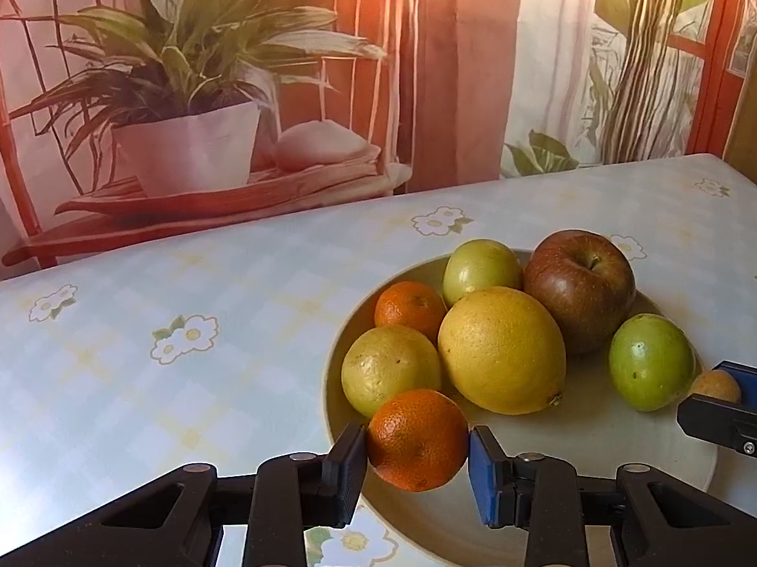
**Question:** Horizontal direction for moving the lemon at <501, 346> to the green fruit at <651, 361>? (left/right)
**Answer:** Right

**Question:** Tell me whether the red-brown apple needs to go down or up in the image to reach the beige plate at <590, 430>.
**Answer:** Down

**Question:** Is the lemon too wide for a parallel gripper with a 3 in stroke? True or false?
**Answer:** False

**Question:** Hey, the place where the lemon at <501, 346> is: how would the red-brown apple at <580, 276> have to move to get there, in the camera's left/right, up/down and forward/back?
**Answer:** Left 1.7 in; down 1.3 in; back 0.9 in

